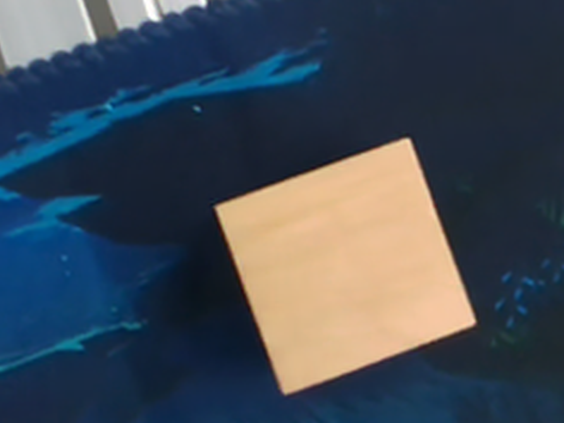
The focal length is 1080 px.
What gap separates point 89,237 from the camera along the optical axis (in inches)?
14.66

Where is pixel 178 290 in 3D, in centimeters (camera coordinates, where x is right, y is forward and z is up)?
(-3.6, 37.4, -2.7)

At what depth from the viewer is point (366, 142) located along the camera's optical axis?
1.231ft

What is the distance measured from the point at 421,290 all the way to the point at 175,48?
0.408ft

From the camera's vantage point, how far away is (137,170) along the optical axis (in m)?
0.373

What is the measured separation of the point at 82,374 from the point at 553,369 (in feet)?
0.538

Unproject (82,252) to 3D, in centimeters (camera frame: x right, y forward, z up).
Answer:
(-6.9, 37.2, -1.4)

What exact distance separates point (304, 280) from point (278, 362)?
0.025 meters

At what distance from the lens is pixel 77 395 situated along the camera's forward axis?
373mm

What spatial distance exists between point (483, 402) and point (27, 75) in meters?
0.195

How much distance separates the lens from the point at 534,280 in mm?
378

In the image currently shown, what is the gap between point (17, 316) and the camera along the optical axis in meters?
0.372

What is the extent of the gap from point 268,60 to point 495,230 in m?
0.099

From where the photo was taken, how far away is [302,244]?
0.315 metres

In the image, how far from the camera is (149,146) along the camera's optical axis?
0.373 meters

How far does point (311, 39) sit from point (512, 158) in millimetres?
82

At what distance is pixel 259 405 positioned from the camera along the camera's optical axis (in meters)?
0.375

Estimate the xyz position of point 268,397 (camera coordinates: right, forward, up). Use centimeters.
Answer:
(-0.5, 37.5, -6.5)

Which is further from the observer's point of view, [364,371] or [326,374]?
[364,371]

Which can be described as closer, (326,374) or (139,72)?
(326,374)

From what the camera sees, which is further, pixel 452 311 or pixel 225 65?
pixel 225 65
